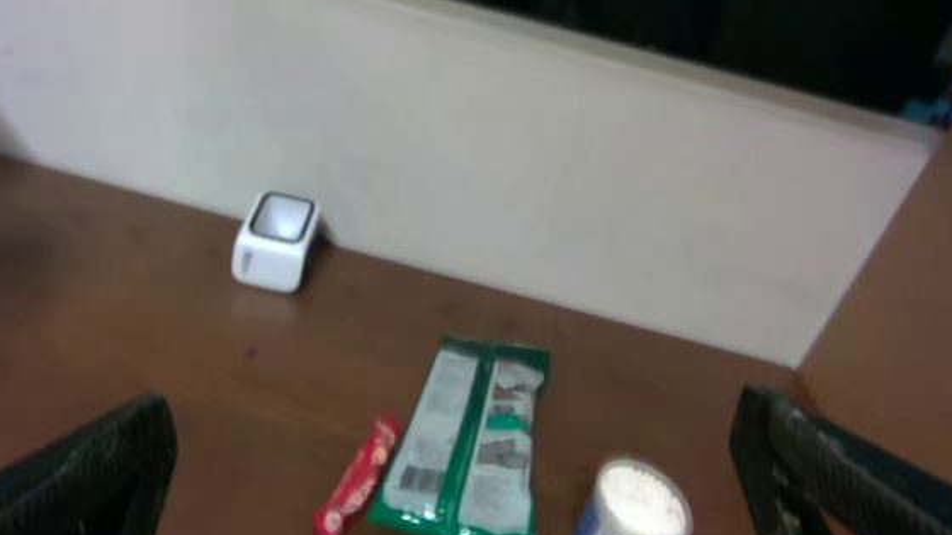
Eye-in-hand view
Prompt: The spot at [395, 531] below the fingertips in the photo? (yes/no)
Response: Yes.

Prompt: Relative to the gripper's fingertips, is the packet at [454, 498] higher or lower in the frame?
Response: In the frame, the packet at [454, 498] appears lower than the gripper's fingertips.

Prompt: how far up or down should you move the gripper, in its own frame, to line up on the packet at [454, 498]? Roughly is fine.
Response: You'd move 13 inches down.

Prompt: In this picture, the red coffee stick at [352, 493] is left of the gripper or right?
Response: Left.

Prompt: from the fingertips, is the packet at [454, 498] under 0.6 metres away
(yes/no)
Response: Yes.

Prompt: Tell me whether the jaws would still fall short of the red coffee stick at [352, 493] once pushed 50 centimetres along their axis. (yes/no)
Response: No.

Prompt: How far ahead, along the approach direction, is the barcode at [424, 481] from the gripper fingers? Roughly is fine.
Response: 11 inches.

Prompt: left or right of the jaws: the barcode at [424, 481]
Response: Left.

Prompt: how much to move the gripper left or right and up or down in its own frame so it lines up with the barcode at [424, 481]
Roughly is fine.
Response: 1 inch left; 13 inches down.

